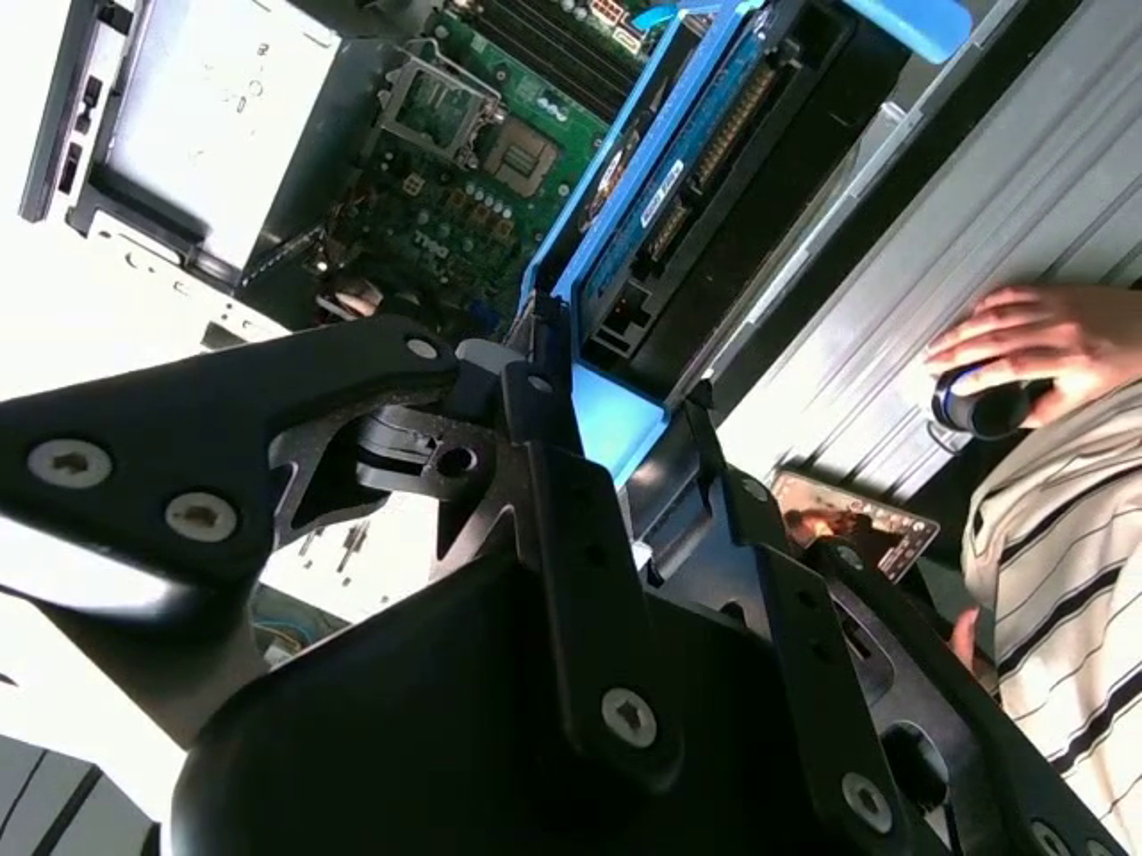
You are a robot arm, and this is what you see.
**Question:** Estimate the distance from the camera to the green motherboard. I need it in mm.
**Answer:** 469 millimetres.

